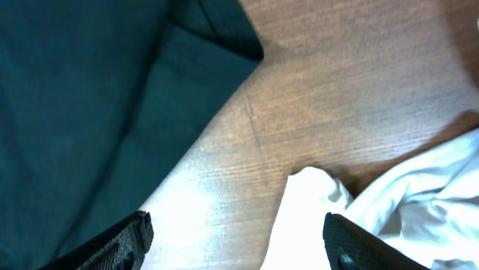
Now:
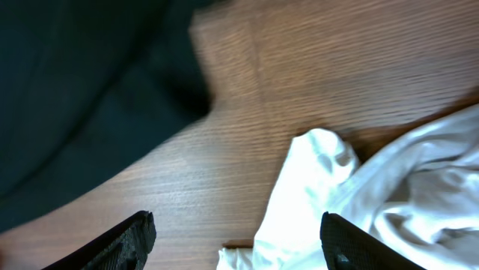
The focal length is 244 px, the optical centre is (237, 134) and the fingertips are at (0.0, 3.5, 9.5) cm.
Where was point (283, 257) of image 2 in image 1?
out of view
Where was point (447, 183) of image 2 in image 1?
[433, 215]
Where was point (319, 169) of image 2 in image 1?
[314, 205]
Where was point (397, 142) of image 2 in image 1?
[384, 177]
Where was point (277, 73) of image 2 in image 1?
[269, 120]
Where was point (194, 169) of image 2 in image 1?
[199, 208]
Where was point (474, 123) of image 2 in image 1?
[452, 157]
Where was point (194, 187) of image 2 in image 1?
[200, 226]
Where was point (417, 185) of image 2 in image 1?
[406, 217]
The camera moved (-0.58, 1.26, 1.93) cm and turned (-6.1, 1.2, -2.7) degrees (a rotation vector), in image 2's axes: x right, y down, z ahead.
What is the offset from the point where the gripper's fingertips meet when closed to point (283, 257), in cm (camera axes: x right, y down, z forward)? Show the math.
In image 1: out of view, so can't triangulate
Estimated depth ≈ 23.9 cm
Right of the camera ≈ 4.5 cm
Down from the camera ≈ 12.2 cm
From the fingertips = (right, down, depth) − fingertips = (4.5, 12.2, 23.9) − (0.0, 3.5, 9.5) = (4.5, 8.7, 14.4) cm
Between the fingers? no
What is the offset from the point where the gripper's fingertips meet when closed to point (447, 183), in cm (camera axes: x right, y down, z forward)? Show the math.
In image 1: (433, 215)
Lens distortion: small
Corrected for the turn = (433, 215) rotated by (6.1, -1.2, 2.7) degrees = (416, 195)
Parallax in x = 416 − 447 = -31 px
Pixels from centre = 416 − 237 = 179 px
Depth = (focal length × move right − pixels from centre × move ahead) ÷ parallax = (244 × (-0.58) − 179 × 1.93) ÷ (-31) = (-141.52 − 345.47) ÷ (-31) = -486.99 ÷ (-31) = 15.7 cm
Right of the camera ≈ 13.7 cm
Down from the camera ≈ 3.2 cm
From the fingertips = (right, down, depth) − fingertips = (13.7, 3.2, 15.7) − (0.0, 3.5, 9.5) = (13.7, -0.3, 6.2) cm
Between the fingers? no
